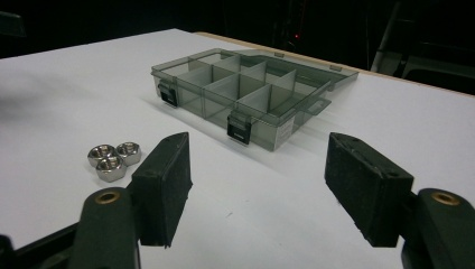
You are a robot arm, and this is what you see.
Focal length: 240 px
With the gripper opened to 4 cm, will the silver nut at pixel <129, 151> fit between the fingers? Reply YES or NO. YES
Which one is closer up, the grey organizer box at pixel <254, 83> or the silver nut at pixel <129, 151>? The silver nut
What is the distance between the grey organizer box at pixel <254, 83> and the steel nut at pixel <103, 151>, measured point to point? 18.1 cm
